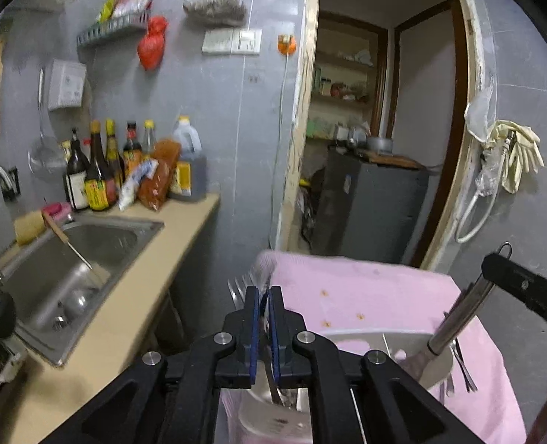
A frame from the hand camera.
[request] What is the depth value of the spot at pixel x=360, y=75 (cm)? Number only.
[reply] 163.2
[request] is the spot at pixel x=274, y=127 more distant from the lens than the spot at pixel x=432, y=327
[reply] Yes.
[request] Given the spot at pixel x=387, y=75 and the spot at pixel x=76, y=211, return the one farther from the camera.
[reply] spot at pixel x=387, y=75
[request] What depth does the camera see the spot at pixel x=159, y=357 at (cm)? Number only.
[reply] 5.8
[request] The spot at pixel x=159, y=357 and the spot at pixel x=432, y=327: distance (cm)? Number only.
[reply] 43.4
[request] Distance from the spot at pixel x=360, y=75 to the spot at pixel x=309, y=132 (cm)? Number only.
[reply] 78.4
